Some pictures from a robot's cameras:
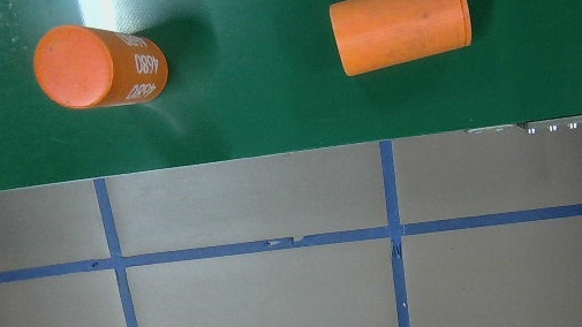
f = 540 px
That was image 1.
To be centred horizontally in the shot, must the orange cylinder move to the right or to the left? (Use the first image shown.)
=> Right.
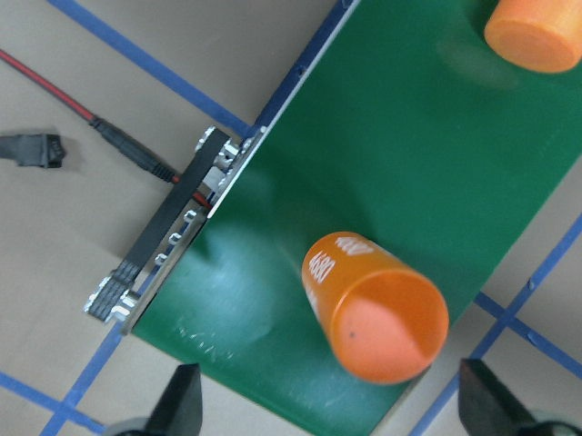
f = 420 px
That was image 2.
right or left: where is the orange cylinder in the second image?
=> Right.
